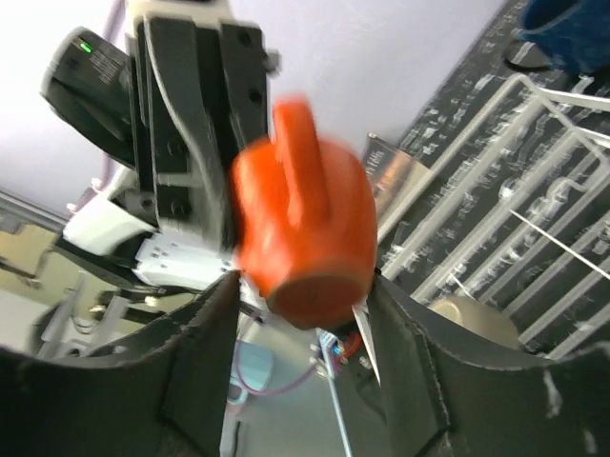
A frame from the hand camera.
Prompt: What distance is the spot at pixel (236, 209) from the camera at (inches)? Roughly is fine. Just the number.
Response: 5

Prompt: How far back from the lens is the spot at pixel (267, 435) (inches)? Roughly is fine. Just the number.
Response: 24

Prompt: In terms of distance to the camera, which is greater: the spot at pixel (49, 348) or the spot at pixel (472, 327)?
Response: spot at pixel (49, 348)

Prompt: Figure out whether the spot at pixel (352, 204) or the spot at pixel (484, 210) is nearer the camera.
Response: spot at pixel (352, 204)

